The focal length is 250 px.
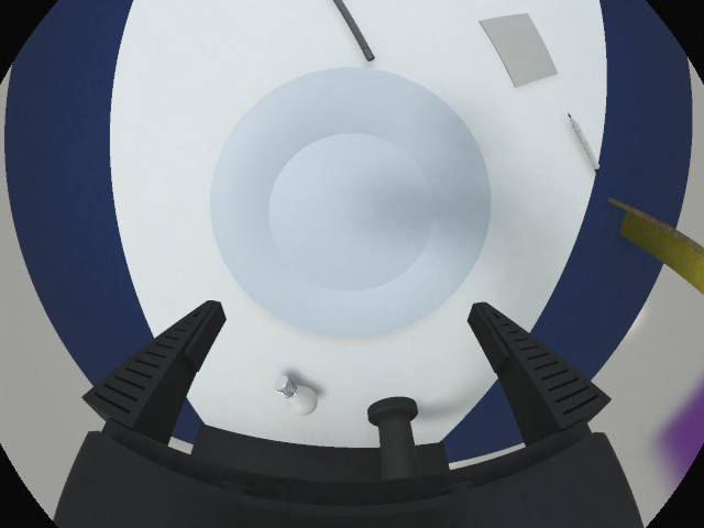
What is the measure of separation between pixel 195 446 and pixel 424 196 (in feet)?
2.27

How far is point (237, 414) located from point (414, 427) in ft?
1.23

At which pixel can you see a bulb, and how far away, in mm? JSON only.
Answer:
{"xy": [296, 396], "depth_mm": 305}

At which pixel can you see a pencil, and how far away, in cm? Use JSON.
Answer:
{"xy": [354, 30], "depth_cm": 13.7}

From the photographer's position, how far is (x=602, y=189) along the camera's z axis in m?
1.03

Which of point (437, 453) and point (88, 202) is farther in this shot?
point (88, 202)

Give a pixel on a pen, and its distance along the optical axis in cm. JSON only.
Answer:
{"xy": [585, 145], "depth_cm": 17.1}

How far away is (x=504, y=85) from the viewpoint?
0.16 m

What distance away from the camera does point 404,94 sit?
161 mm

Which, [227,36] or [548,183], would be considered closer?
[227,36]

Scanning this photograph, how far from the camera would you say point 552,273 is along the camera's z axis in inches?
10.29

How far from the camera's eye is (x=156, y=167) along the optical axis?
0.19 meters

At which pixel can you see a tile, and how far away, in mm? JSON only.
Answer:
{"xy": [516, 52], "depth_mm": 138}

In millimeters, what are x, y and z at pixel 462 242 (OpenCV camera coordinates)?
(109, -21, 225)

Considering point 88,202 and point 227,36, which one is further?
point 88,202

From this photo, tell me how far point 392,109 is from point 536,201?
18.9 centimetres

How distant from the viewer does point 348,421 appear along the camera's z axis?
40.8 cm

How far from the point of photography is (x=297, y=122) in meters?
0.17

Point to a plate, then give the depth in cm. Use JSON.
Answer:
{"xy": [350, 201], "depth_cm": 21.3}

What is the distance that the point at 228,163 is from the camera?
182mm

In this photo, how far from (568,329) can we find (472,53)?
8.556 feet

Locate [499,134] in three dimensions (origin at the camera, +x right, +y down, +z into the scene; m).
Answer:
(0.143, -0.125, 0.185)
